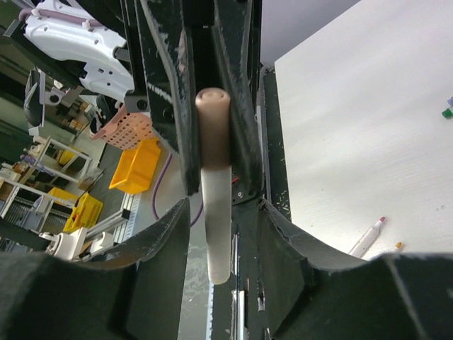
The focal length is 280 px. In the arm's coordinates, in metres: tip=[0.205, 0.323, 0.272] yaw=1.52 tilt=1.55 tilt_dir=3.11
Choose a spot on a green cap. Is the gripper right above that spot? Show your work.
Green cap: at (447, 113)
Where the gripper would land: (380, 292)
Error right in the picture ≈ 0.143 m
Error up in the picture ≈ 0.182 m
Picture right, in the arm's axes = (cos(yaw), sin(yaw)) = (cos(1.52), sin(1.52)) = (0.051, 0.999)
Picture up, in the arm's axes = (-sin(yaw), cos(yaw)) = (-0.999, 0.051)
Move = error right · picture right + error up · picture up = 0.143 · (0.051, 0.999) + 0.182 · (-0.999, 0.051) = (-0.175, 0.152) m
New position = tip + move = (0.205, 0.323) + (-0.175, 0.152) = (0.030, 0.475) m
Length of the move = √((-0.175)² + 0.152²) = 0.232 m
Lined up (within 0.02 m)? 0.232 ≥ 0.02, so no
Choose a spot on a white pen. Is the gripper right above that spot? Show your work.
White pen: at (371, 234)
Where the gripper would land: (380, 292)
Error right in the picture ≈ 0.013 m (measured in the arm's xy plane; from this camera angle, the point appears left of the landing spot)
Error up in the picture ≈ 0.065 m
Picture right, in the arm's axes = (cos(yaw), sin(yaw)) = (cos(1.52), sin(1.52)) = (0.051, 0.999)
Picture up, in the arm's axes = (-sin(yaw), cos(yaw)) = (-0.999, 0.051)
Move = error right · picture right + error up · picture up = 0.013 · (0.051, 0.999) + 0.065 · (-0.999, 0.051) = (-0.064, 0.016) m
New position = tip + move = (0.205, 0.323) + (-0.064, 0.016) = (0.141, 0.339) m
Length of the move = √((-0.064)² + 0.016²) = 0.066 m
Lined up (within 0.02 m)? 0.066 ≥ 0.02, so no
